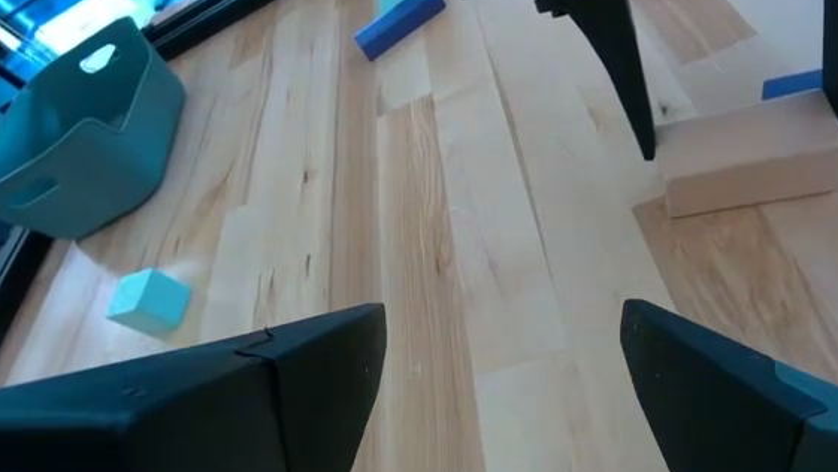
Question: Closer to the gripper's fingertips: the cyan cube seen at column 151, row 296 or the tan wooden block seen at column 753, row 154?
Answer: The tan wooden block

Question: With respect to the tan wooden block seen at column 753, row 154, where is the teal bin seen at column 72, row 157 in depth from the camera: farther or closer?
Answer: Farther

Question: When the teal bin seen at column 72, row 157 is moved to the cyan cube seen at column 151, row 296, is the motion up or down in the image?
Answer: Down

